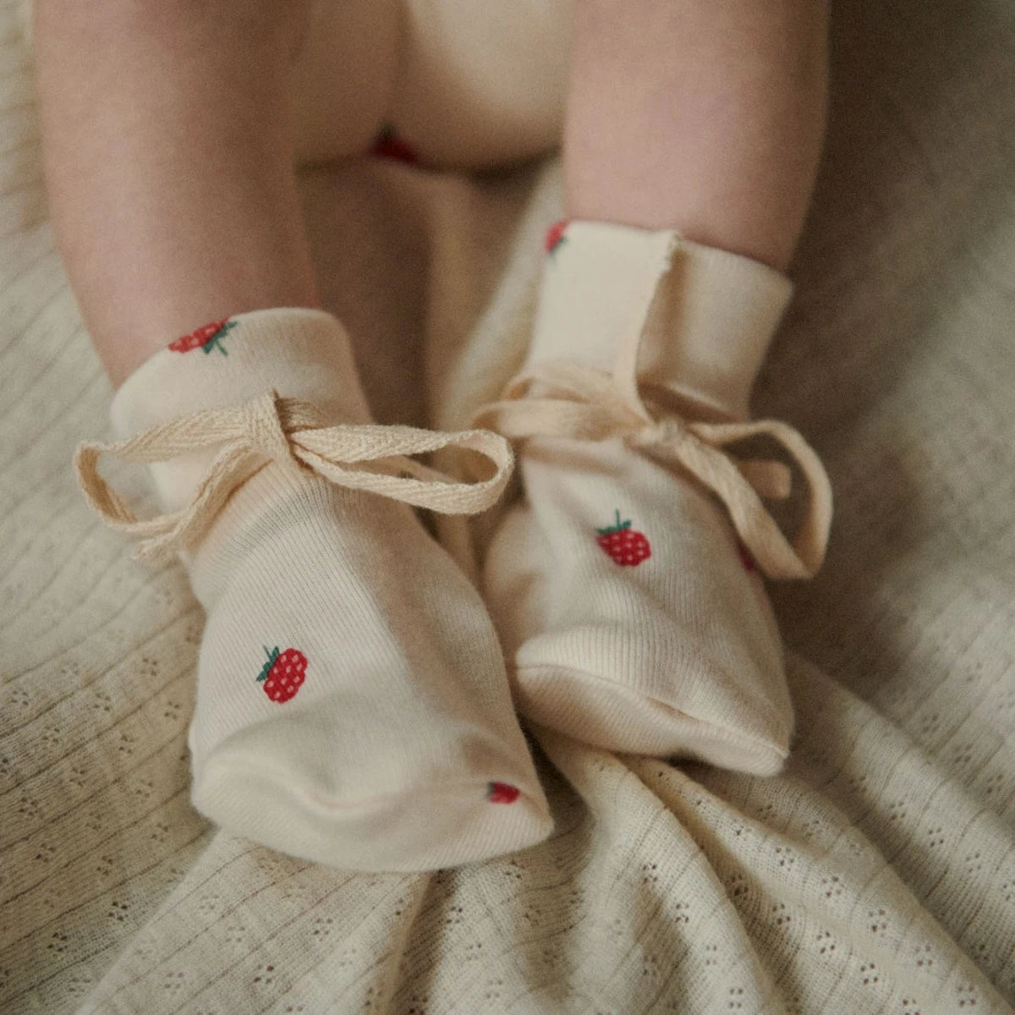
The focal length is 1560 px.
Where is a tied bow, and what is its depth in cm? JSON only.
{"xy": [293, 452], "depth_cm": 28.0}
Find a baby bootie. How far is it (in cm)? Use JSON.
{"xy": [324, 602], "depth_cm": 26.8}
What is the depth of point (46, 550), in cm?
30.8
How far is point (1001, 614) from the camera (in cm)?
31.0
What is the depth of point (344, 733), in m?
0.251
